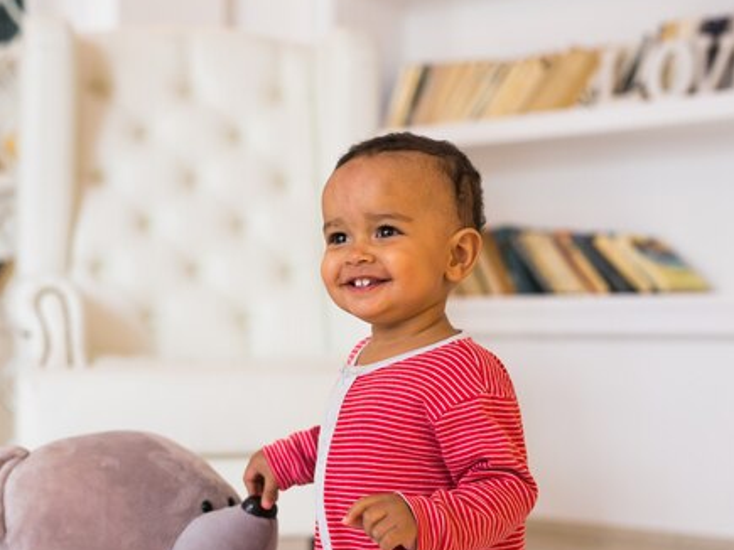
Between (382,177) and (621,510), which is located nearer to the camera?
(382,177)

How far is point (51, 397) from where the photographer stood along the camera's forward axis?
211 cm

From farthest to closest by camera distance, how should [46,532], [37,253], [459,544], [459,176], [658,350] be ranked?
1. [658,350]
2. [37,253]
3. [46,532]
4. [459,176]
5. [459,544]

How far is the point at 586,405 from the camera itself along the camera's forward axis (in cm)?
325

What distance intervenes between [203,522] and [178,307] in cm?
120

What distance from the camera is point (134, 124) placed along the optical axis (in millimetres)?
2754

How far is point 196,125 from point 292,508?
3.21ft

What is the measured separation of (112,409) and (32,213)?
0.65 meters

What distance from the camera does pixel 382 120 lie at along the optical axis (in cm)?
369

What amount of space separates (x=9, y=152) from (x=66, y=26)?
57.3 inches

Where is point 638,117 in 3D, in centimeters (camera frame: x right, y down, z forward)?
(64, -37, 315)

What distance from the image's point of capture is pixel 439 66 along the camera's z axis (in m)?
3.58

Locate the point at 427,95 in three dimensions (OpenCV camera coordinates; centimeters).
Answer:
(16, -48, 356)

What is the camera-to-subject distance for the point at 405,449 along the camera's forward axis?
1.16 metres

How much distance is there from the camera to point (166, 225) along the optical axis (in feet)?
8.96

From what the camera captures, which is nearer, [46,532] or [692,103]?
[46,532]

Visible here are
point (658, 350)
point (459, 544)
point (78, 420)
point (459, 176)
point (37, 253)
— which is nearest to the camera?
point (459, 544)

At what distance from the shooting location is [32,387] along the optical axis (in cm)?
213

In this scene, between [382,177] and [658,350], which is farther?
[658,350]

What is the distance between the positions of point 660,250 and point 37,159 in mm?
1520

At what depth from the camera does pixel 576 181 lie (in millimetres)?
3505

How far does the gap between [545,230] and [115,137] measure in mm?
1287

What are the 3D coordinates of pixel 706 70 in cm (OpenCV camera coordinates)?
(78, -47, 312)
